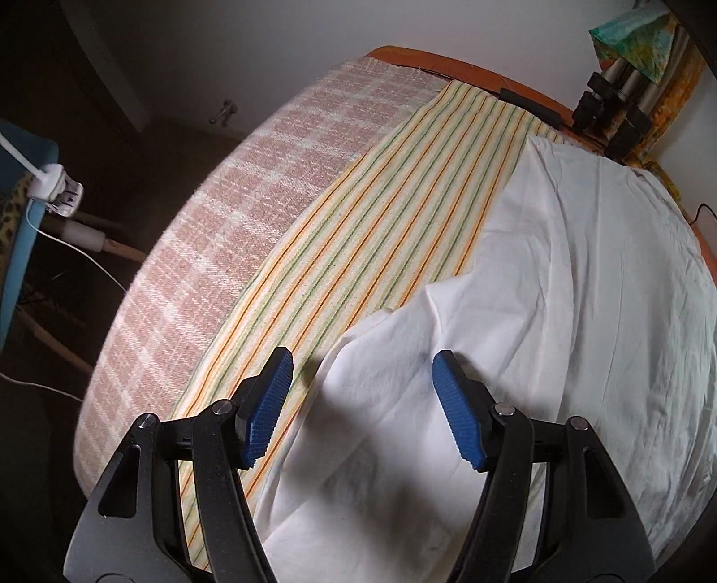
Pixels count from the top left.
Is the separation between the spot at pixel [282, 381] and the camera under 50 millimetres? no
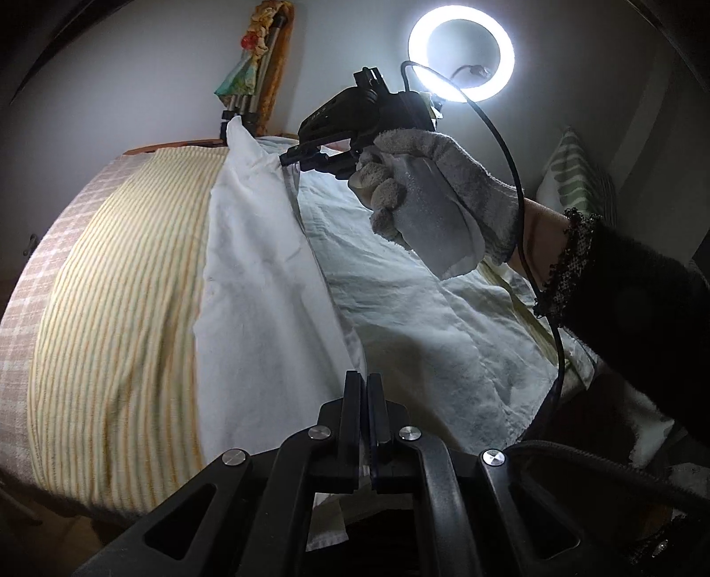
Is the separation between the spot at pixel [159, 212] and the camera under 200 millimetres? no
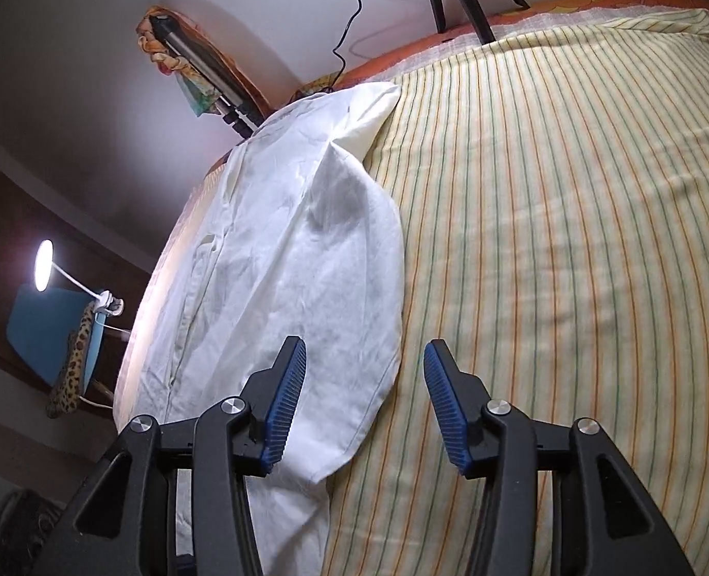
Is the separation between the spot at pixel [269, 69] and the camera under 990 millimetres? yes
